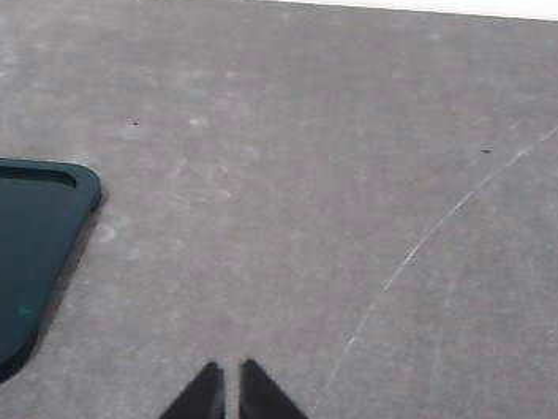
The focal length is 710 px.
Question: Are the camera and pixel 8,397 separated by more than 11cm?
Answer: Yes.

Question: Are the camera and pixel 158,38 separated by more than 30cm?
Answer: Yes.

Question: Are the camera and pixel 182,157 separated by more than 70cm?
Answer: No.

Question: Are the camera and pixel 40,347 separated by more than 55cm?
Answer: No.

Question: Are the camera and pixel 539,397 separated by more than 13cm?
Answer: Yes.

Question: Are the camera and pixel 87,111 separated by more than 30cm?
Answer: Yes.

